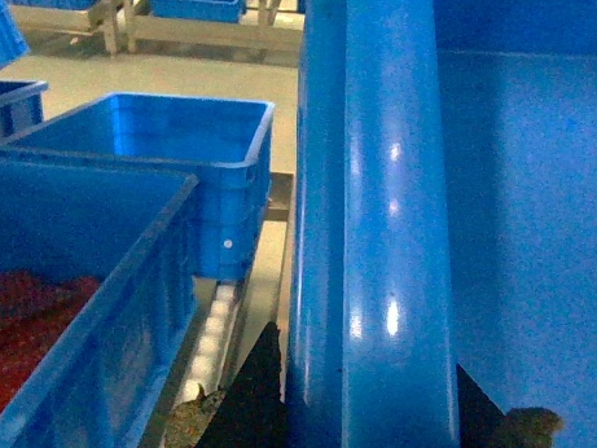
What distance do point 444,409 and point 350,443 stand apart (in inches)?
0.52

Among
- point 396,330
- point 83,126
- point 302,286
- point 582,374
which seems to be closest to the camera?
point 396,330

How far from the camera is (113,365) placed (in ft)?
1.220

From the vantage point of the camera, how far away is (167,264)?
0.498 meters

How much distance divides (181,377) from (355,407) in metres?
0.527

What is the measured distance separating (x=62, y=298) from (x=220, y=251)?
0.194m

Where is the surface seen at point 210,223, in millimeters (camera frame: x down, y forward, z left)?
(-1, 649, 109)

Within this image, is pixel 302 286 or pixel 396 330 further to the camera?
pixel 302 286

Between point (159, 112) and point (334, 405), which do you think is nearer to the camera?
point (334, 405)

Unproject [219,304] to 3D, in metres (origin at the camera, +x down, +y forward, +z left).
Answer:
(0.100, 0.646, 0.097)

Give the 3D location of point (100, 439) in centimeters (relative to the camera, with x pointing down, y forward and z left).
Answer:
(14.9, 35.9, 13.6)

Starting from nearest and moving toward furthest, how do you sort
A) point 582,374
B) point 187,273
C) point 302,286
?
point 302,286 → point 582,374 → point 187,273

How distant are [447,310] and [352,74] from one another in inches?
1.65

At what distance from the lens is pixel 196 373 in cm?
53.4

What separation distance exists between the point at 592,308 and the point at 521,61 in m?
0.135

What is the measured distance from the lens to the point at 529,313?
22.4cm

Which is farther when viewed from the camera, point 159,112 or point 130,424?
point 159,112

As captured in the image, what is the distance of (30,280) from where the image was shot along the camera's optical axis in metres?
0.598

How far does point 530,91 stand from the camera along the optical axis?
26.7cm

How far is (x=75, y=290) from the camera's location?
0.593 metres

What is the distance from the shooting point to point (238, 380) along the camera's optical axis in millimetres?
85

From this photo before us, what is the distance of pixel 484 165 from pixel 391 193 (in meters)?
0.189

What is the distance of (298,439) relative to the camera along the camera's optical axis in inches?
3.14
